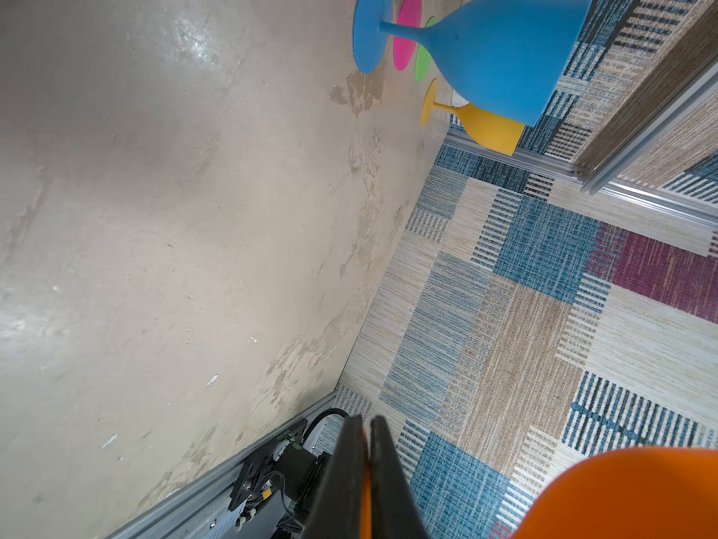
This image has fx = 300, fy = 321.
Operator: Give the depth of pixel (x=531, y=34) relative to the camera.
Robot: 20.5 cm.
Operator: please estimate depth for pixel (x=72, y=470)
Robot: 18.2 cm.
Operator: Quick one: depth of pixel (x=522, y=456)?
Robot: 68.7 cm.
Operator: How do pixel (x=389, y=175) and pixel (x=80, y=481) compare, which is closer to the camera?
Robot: Pixel (x=80, y=481).
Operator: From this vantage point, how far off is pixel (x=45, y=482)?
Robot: 16.9 cm.
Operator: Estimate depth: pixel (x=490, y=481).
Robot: 69.3 cm.
